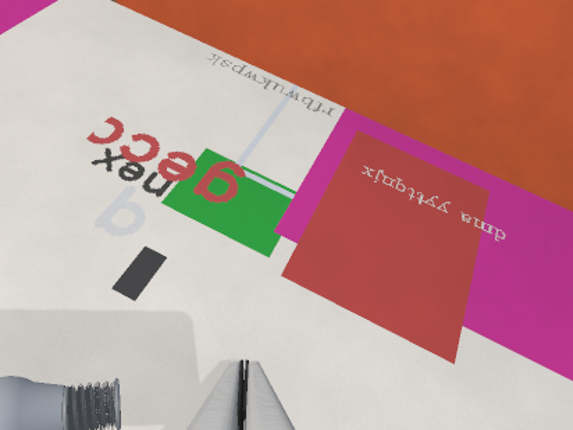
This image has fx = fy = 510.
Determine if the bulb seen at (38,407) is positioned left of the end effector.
yes
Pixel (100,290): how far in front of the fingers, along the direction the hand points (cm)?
I'd say 2.7 centimetres.
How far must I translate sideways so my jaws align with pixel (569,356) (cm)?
Something like 12.2 centimetres right.
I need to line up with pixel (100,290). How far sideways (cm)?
Close to 5.0 centimetres left.
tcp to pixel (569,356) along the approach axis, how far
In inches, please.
Roughly 1.2 inches ahead of the tips.
